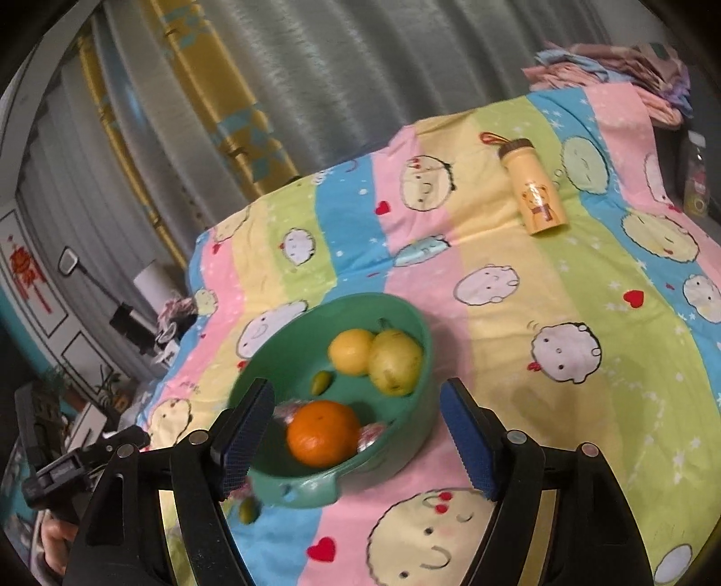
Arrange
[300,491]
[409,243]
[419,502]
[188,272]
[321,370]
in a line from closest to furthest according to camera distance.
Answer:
1. [300,491]
2. [419,502]
3. [321,370]
4. [409,243]
5. [188,272]

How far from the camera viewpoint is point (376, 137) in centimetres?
76.8

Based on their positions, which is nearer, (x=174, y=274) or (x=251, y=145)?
(x=251, y=145)

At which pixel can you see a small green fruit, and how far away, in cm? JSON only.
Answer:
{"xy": [322, 382], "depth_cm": 31.4}

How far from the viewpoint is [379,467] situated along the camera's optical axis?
6.48 inches

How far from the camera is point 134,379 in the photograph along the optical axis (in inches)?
71.43

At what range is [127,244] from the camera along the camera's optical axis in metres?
1.065

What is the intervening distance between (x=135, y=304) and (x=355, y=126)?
1.551 m

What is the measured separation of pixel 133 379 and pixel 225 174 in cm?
208.9

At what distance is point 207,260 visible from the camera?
0.643m

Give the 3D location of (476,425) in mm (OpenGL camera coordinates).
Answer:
(38, -38, -78)

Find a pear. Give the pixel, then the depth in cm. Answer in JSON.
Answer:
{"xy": [397, 361], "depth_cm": 23.7}

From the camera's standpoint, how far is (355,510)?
18.3 cm

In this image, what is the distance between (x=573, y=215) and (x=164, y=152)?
52.43 inches

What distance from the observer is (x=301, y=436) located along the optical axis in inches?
8.36

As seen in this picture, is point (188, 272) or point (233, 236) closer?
point (233, 236)

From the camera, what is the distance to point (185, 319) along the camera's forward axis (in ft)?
2.541

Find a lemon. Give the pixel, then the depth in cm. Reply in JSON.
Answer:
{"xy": [352, 350], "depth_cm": 28.6}

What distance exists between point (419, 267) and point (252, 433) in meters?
0.376

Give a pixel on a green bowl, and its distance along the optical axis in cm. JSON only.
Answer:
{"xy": [406, 316], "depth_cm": 25.1}

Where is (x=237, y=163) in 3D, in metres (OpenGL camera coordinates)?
(-0.435, 0.519, -0.832)
